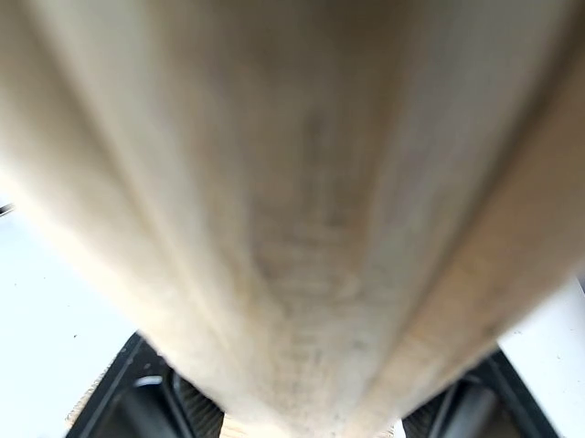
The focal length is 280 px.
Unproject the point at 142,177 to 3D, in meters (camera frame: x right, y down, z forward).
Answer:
(-0.036, -0.014, 0.063)

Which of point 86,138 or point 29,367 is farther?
point 29,367

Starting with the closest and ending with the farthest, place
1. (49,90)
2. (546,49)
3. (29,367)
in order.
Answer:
(546,49)
(49,90)
(29,367)

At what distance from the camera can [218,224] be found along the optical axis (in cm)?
6.0

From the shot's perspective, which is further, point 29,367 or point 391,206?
point 29,367

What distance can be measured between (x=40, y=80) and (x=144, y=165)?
3.9 cm

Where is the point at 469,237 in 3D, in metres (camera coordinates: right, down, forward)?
(0.033, 0.000, 0.054)

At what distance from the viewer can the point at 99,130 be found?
0.213 feet

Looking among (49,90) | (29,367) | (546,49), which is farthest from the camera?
(29,367)

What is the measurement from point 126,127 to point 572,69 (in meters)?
0.090

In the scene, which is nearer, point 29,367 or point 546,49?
point 546,49

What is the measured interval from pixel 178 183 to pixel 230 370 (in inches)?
1.61

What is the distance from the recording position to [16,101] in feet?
0.237

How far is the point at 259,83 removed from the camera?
0.177 feet

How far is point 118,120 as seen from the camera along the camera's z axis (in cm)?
6.3

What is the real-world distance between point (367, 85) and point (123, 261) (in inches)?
2.61

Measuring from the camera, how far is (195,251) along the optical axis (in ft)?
0.204

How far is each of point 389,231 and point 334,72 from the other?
3.1 cm

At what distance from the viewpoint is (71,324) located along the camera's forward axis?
0.298 metres

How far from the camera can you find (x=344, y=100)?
0.172 feet

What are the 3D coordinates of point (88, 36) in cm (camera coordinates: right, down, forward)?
(-4.7, -4.4, 6.1)

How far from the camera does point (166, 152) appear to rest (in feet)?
0.199

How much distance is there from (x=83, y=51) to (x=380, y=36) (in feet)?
0.212
